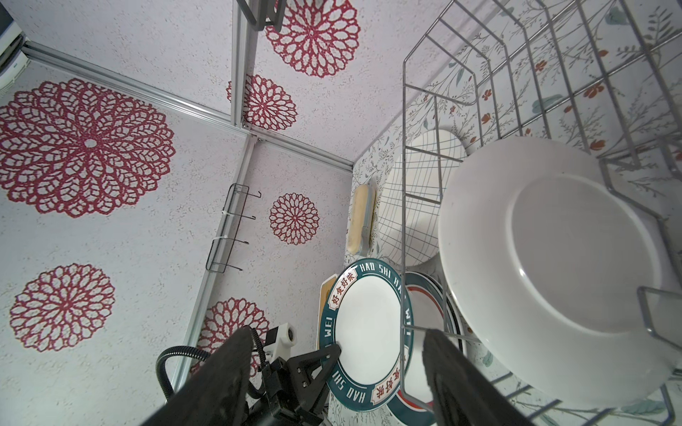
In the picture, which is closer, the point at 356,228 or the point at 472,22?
the point at 472,22

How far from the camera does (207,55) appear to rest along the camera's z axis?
23.46 inches

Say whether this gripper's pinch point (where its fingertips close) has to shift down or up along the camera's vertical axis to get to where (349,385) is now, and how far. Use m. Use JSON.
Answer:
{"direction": "down", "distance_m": 0.171}

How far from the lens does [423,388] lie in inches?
13.31

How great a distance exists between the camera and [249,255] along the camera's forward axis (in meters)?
0.715

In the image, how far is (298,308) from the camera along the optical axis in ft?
2.395

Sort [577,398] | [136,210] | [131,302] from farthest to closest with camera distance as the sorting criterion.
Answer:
[136,210] > [131,302] > [577,398]

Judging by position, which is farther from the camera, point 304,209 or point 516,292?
point 304,209

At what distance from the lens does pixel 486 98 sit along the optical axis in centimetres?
37.6

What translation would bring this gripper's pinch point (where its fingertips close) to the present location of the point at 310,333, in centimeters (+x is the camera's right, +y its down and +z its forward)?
(-8.5, 30.7, 62.8)

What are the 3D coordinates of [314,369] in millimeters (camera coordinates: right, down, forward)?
(-37, 227, 358)

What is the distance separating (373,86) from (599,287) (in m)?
0.585

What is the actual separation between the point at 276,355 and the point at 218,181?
0.538m

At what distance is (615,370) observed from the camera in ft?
0.462

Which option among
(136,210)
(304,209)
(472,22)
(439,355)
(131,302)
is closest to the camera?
(439,355)

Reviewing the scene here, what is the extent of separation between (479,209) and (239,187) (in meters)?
0.695

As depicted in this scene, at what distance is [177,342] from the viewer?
58.9cm

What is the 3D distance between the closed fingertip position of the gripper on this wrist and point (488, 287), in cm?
11.1

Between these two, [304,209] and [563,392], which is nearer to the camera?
[563,392]

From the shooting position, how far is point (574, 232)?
0.156 meters

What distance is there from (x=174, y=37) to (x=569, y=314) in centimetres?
80.2

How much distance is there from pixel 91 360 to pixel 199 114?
64.3 cm

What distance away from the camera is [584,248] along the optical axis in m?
0.154

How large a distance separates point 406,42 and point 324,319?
0.547 metres

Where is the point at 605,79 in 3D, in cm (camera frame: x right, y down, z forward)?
(25.5, -11.5, 22.8)

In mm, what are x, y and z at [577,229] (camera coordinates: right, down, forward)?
(158, 13, 157)

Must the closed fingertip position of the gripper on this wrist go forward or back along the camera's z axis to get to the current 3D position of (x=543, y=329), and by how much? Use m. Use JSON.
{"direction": "forward", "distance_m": 0.047}
